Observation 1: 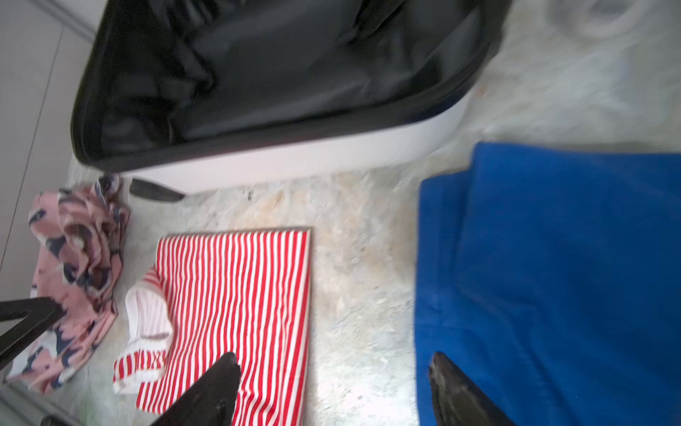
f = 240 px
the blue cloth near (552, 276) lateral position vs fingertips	right 141 mm
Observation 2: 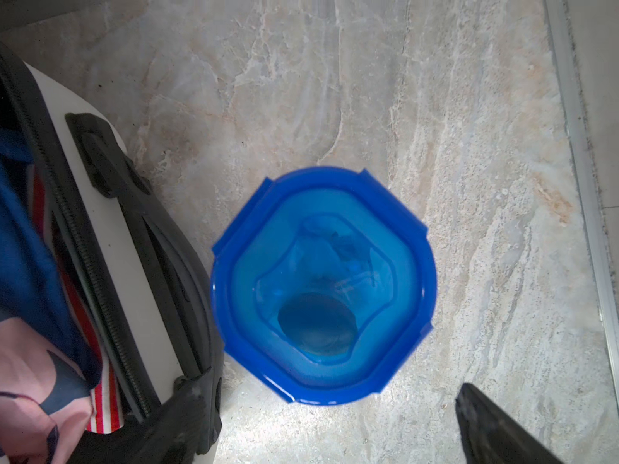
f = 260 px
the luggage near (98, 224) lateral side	left
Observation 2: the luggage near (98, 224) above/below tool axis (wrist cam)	up 31 mm
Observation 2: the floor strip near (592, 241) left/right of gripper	right
